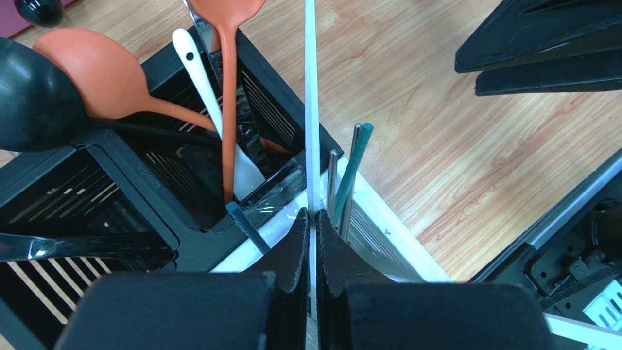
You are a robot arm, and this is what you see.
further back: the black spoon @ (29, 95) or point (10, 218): point (10, 218)
